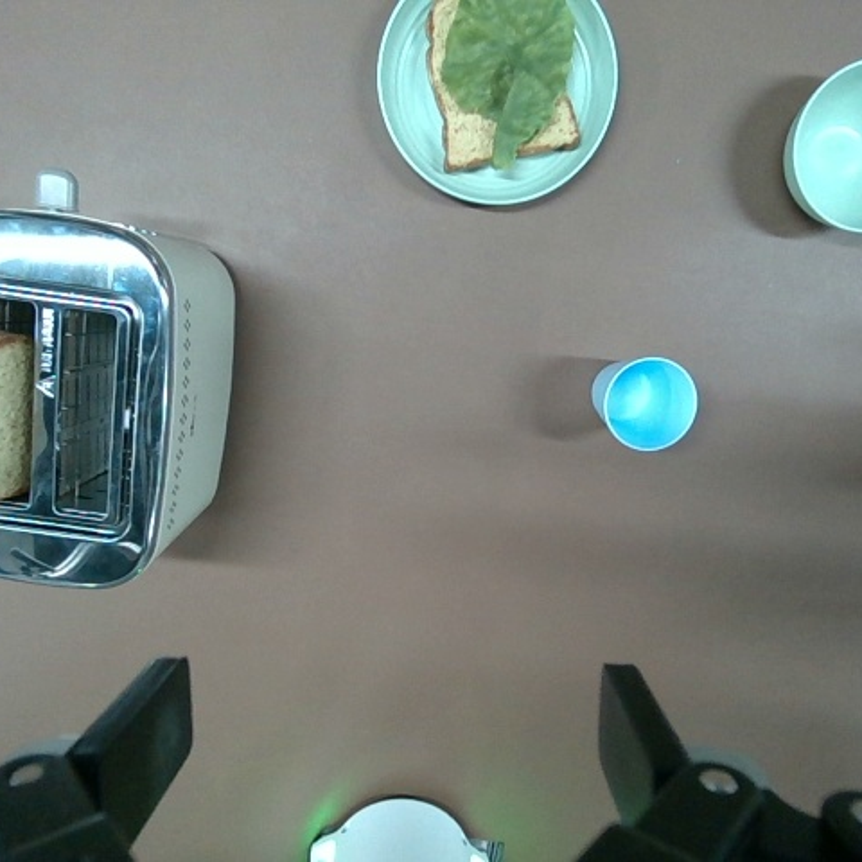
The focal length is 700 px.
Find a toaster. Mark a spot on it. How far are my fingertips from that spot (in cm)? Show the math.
Where the fingertips would meet: at (396, 702), depth ≈ 16.4 cm
Toaster: at (124, 306), depth ≈ 44.4 cm
Ahead = object depth - fingertip depth = 44.4 - 16.4 = 28.0 cm
Right of the fingertips ≈ -19.2 cm
Down from the fingertips ≈ -14.7 cm
Straight-line distance = √(ahead² + right² + down²) = √(28.0² + (-19.2)² + (-14.7)²) = 37.0 cm
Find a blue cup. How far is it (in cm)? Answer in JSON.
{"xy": [643, 399], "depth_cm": 62.7}
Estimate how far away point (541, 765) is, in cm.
72.3
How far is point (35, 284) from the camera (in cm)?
43.9
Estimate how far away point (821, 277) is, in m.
0.64
